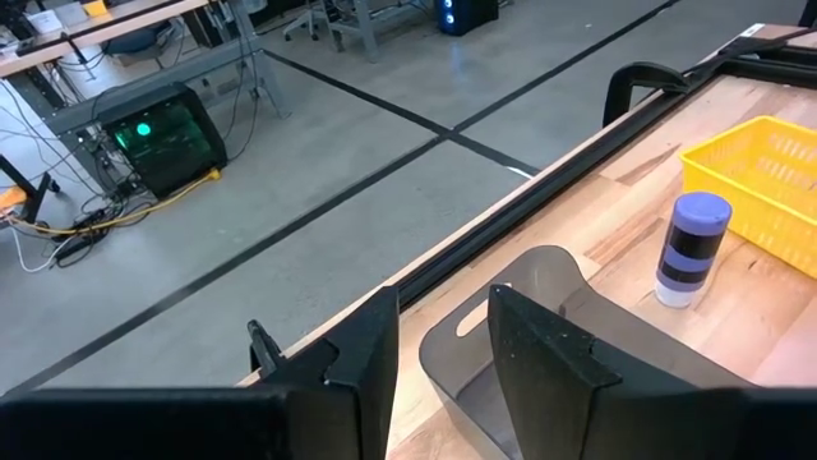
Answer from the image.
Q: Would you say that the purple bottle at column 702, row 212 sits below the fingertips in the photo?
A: no
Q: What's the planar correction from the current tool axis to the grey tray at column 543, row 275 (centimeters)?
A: 8.9 cm right, 8.0 cm down
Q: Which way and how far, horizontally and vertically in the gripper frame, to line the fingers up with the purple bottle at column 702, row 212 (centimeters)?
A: 18.7 cm right, 2.6 cm down
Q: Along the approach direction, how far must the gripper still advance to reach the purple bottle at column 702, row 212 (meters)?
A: 0.170 m
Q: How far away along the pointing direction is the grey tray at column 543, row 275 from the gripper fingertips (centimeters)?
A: 18.6 cm
